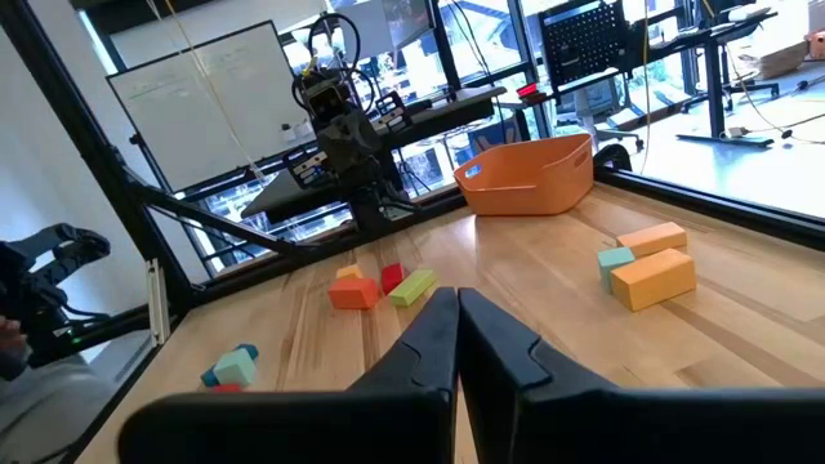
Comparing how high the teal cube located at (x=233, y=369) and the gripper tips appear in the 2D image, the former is lower.
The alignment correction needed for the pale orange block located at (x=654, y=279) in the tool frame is 18.5 cm to the right and 10.4 cm down.
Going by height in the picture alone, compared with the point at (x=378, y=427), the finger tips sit higher.
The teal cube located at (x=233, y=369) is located 41.3 cm from the end effector's fingertips.
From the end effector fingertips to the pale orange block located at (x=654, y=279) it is 30.7 cm.
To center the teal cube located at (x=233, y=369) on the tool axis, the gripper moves 21.0 cm to the left and 23.5 cm down.
